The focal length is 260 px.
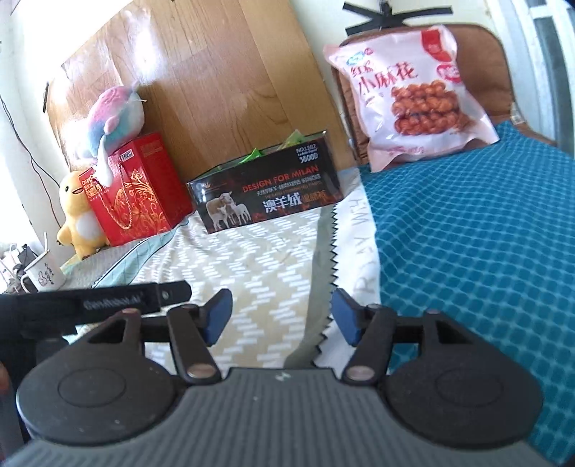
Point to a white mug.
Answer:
(45, 277)

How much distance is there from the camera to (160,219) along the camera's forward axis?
49.8cm

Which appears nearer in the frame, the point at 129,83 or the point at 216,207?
the point at 216,207

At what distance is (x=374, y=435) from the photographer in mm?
36

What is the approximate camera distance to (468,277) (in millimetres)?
143

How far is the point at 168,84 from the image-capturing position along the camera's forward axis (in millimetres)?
462

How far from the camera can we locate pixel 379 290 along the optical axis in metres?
0.167

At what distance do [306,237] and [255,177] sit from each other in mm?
113

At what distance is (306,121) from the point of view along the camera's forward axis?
0.471 m

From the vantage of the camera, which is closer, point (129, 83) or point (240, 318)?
point (240, 318)

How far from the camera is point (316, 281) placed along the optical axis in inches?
8.04

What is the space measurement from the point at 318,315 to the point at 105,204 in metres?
0.542

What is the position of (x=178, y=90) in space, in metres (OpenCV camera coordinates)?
(-0.207, -0.285, 0.467)

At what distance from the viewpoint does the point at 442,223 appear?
20.1cm

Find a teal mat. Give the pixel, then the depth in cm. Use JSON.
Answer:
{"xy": [485, 252], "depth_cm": 15.1}

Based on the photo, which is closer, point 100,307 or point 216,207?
point 100,307

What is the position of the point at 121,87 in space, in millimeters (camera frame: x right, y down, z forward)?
(-320, -289, 417)

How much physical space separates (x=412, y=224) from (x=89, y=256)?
650 mm

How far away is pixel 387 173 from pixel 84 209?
0.638m
